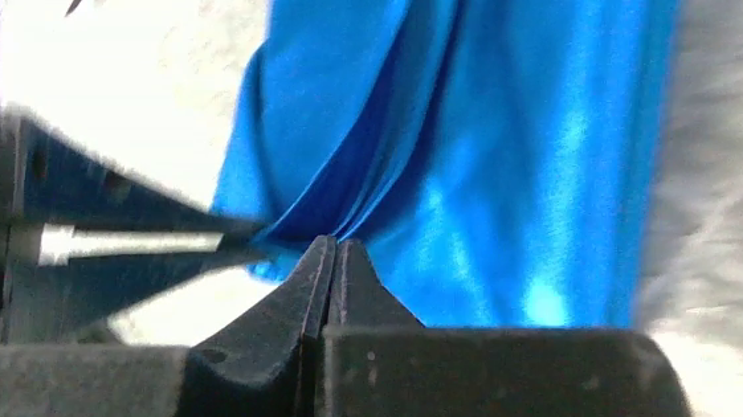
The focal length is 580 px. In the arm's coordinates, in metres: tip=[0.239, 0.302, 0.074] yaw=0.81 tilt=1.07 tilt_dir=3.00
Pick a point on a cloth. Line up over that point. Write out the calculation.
Cloth: pixel (452, 94)
Where the gripper would land: (478, 225)
Offset right in the image: about -0.011 m
Offset up in the image: about 0.043 m
Image right, in the arm's axes = (cos(yaw), sin(yaw)) = (cos(0.81), sin(0.81)) = (0.689, 0.724)
Image up, in the arm's axes = (-sin(yaw), cos(yaw)) = (-0.724, 0.689)
Move = offset right * image right + offset up * image up = -0.011 * (0.689, 0.724) + 0.043 * (-0.724, 0.689) = (-0.039, 0.022) m
Target = tip + move = (0.239, 0.302) + (-0.039, 0.022) = (0.200, 0.324) m
Distance to move = sqrt((-0.039)^2 + 0.022^2) = 0.045 m
Lined up to begin with (within 0.02 m)? 0.045 >= 0.02, so no
